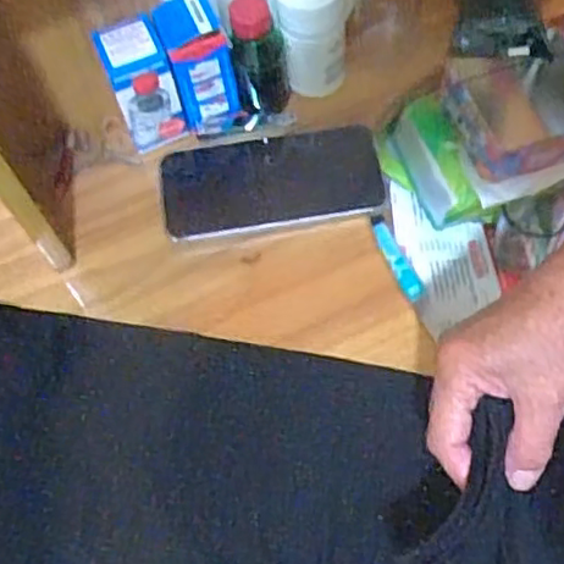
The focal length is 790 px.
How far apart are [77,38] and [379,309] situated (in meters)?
0.279

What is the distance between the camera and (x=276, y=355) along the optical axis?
0.526m

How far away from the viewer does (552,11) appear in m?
0.637

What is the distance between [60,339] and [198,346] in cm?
9.4

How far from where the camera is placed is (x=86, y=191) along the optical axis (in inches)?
23.57

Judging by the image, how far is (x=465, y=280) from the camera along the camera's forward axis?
642 millimetres

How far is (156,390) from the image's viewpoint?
0.530 meters

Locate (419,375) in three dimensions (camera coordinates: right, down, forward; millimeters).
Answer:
(90, 61, 514)

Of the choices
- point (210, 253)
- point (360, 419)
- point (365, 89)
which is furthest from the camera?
point (365, 89)

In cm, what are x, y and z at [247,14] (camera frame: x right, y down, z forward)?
(-2.4, -18.4, 53.4)

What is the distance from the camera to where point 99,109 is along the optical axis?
0.594 m

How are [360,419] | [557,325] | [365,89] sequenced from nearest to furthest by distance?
[557,325] < [360,419] < [365,89]

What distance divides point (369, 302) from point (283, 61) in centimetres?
20.1

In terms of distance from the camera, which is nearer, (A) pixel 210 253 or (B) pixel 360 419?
(B) pixel 360 419

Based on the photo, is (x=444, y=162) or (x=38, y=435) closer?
(x=38, y=435)

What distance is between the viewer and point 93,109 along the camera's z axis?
1.942ft

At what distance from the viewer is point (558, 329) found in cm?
38.5

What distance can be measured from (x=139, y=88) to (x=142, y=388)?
206mm

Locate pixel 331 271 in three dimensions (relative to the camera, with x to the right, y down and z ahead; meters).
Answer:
(0.035, -0.007, 0.551)

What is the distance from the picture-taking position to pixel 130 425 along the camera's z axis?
526 millimetres

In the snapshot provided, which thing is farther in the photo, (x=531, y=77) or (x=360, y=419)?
(x=531, y=77)

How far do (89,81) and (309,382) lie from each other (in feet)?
0.886

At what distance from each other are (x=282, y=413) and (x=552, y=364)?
7.48 inches
